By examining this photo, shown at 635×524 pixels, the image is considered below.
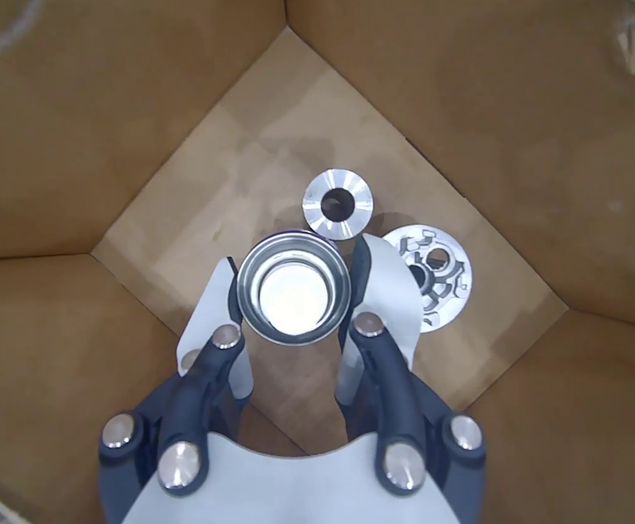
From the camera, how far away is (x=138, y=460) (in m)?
0.07

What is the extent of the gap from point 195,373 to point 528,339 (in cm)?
24.4

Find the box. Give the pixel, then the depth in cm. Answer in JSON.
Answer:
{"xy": [446, 41], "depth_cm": 11.7}

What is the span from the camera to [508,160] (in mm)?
149

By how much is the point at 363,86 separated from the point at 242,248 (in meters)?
0.14

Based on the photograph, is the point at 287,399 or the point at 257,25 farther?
the point at 287,399

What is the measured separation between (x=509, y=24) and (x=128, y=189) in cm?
22.5

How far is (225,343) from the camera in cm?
8.5

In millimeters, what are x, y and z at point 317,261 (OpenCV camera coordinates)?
(-1, 1, 100)

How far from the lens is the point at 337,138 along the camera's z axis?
0.689 ft

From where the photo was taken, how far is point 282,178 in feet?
0.70

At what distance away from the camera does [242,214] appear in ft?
0.70

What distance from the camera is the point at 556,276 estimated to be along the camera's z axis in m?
0.21

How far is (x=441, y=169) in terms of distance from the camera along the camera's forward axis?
0.687ft

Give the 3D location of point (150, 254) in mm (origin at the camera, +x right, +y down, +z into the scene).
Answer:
(-124, -3, 216)

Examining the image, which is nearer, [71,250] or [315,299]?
[315,299]

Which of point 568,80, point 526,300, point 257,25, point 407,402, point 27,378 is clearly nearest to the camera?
point 407,402

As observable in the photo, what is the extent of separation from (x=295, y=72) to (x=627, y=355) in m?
0.27
